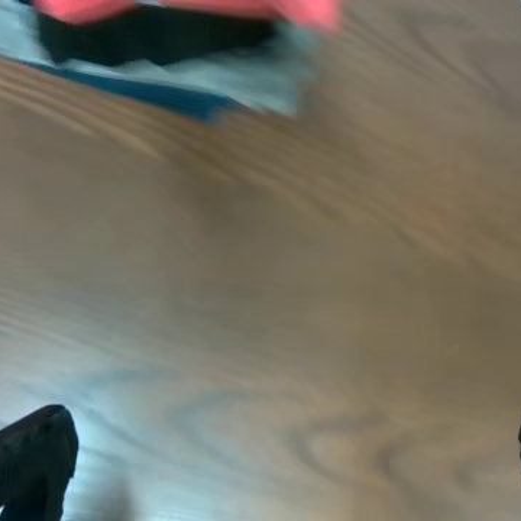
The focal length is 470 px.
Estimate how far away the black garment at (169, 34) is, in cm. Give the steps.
True size ≈ 18.7 cm
Edges: (39, 38), (274, 32)
Size in the image = √((274 − 39)² + (38 − 32)²) = 235 px
Distance from the camera = focal length × true size / size in the image = 470 × 18.7 / 235 = 37.4 cm
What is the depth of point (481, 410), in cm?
51.8
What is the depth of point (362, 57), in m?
0.517
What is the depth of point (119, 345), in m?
0.407
